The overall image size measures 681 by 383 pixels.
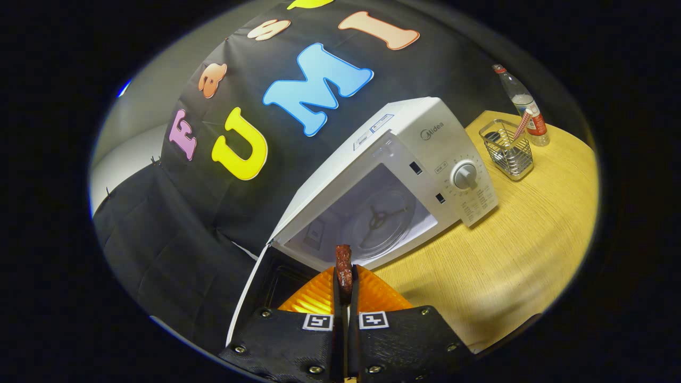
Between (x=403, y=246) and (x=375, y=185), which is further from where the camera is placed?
(x=375, y=185)

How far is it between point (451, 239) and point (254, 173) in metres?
0.741

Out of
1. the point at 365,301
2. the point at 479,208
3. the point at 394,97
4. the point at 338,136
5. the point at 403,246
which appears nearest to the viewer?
the point at 365,301

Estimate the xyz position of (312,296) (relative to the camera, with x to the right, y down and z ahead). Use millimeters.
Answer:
(-20, 67, 87)

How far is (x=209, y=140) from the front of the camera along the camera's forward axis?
60.2cm

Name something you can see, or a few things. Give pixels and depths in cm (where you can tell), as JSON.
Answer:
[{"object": "clear bottle", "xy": [524, 106]}, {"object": "round dial", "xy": [465, 175], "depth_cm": 17.4}, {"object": "glass turntable", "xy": [380, 221]}, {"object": "white microwave", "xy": [425, 143], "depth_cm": 16.0}, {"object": "wire mesh basket", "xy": [508, 151]}, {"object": "yellow wooden table", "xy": [510, 250]}]

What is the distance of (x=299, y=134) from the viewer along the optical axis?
57.3 centimetres

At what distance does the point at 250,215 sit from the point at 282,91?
653 millimetres

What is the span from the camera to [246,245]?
0.858 m

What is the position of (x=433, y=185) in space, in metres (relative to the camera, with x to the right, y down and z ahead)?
(0.126, -0.021, 0.226)

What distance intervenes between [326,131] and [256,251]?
0.831m

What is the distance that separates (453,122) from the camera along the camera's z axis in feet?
0.466

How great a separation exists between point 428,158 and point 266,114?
24.41 inches

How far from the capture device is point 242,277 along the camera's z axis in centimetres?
73.3

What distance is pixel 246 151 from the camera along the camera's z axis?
623 mm

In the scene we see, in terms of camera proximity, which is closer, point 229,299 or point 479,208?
point 479,208

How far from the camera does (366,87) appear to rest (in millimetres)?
440

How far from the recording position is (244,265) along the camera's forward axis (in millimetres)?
792
